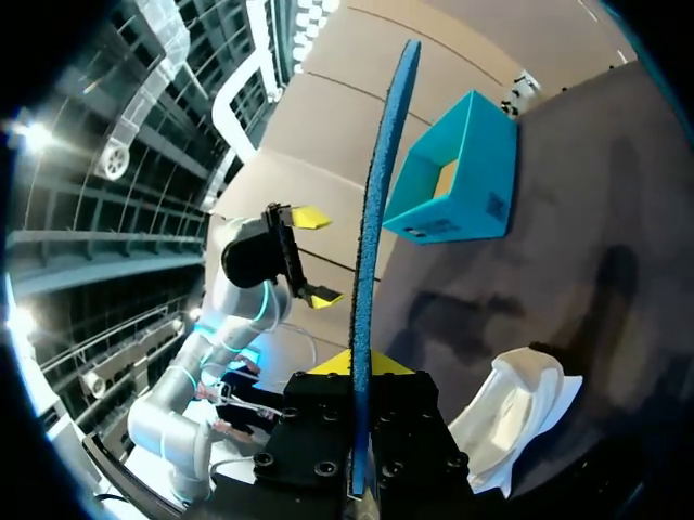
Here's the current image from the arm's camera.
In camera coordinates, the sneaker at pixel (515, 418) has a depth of 17 cm.
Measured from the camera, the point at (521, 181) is 34 cm away.
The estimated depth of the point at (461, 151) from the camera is 32 cm.
